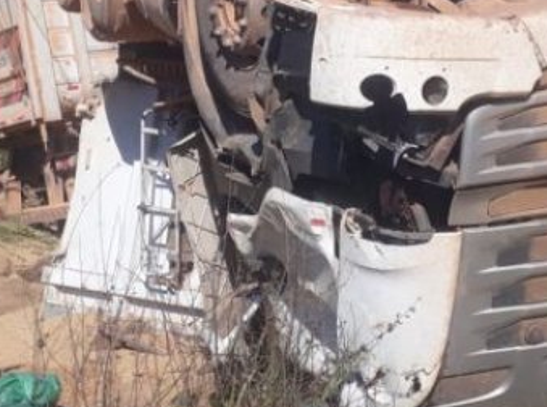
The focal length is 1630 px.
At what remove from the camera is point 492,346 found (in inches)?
181

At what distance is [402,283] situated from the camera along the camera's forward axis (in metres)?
4.56

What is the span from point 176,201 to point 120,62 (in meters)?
0.84

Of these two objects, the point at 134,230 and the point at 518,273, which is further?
the point at 134,230

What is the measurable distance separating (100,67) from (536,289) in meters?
6.25

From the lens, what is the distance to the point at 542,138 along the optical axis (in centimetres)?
458

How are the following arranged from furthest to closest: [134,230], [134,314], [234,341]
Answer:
[134,230], [134,314], [234,341]

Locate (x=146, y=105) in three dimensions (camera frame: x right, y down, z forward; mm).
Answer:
(-644, -493, 8214)

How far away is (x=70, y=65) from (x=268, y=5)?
19.8 ft

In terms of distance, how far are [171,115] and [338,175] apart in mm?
3007

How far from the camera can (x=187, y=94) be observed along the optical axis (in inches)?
298

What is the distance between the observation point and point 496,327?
181 inches

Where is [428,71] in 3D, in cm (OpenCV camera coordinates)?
(43, -37, 455)

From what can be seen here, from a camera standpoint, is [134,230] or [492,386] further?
[134,230]

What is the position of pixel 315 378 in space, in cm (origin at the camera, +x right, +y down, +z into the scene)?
(12, 50, 469)

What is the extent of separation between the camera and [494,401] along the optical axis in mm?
4652

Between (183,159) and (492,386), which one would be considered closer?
(492,386)

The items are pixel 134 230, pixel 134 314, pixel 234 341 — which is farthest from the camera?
pixel 134 230

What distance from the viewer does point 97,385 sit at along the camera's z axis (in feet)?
13.9

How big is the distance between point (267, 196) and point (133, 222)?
3235mm

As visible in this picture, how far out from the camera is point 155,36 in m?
7.34

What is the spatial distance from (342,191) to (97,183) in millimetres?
3645

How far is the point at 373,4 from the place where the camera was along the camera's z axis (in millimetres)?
4824
